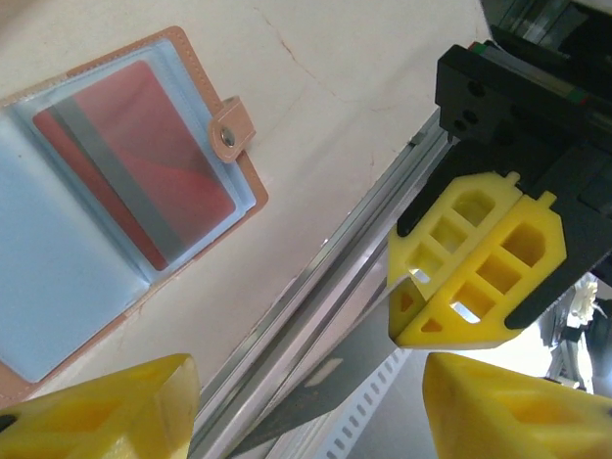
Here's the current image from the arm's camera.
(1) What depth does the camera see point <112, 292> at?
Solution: ~17.9 cm.
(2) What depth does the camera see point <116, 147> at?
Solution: ~17.1 cm.
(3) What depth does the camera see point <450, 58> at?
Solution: ~12.9 cm.
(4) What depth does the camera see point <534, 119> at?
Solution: ~11.8 cm.
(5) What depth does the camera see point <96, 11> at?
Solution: ~16.6 cm.
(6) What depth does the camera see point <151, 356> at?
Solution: ~20.3 cm.
